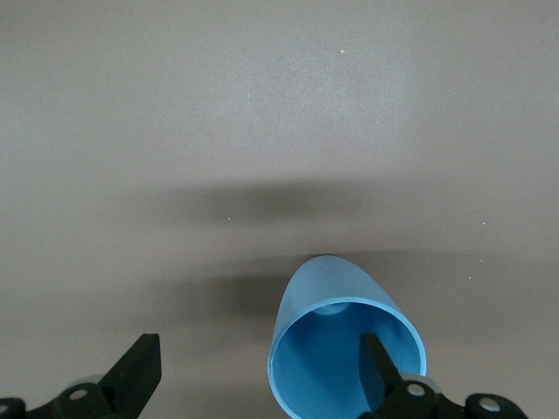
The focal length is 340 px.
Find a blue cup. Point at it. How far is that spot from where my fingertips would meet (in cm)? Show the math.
Where the fingertips would meet: pixel (260, 341), depth: about 16.4 cm
Blue cup: pixel (307, 361), depth: about 22.6 cm
Ahead = object depth - fingertip depth = 22.6 - 16.4 = 6.2 cm
Right of the fingertips: about 2.7 cm
Down from the fingertips: about 3.7 cm
Straight-line distance = sqrt(ahead^2 + right^2 + down^2) = sqrt(6.2^2 + 2.7^2 + 3.7^2) = 7.7 cm
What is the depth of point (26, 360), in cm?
28.9
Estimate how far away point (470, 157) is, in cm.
25.2
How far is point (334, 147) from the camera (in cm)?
25.1
